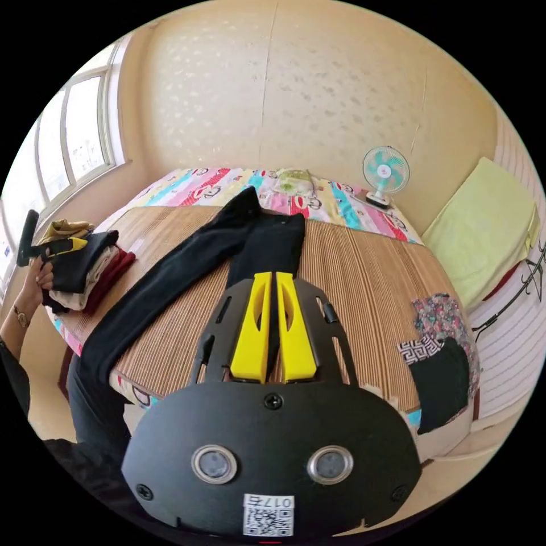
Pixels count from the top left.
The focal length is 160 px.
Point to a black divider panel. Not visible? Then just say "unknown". unknown
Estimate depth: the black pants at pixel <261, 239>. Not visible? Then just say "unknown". 0.539m from the camera.
